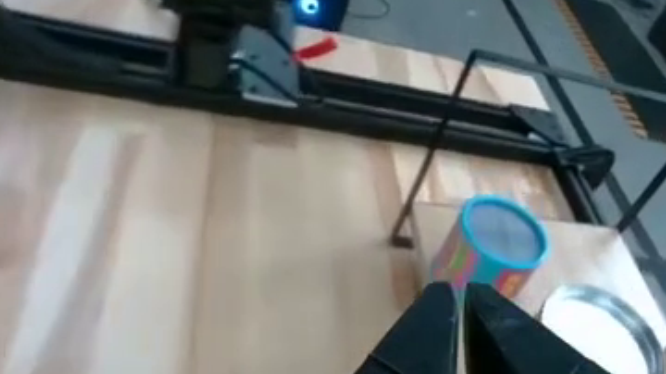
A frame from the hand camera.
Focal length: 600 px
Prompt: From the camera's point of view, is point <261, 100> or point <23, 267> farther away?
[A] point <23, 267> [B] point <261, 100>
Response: B

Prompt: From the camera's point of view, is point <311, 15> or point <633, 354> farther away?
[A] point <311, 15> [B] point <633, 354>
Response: A

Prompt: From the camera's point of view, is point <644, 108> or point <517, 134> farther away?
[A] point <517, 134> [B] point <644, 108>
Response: B

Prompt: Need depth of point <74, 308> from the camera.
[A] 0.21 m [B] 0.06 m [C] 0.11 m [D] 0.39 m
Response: D

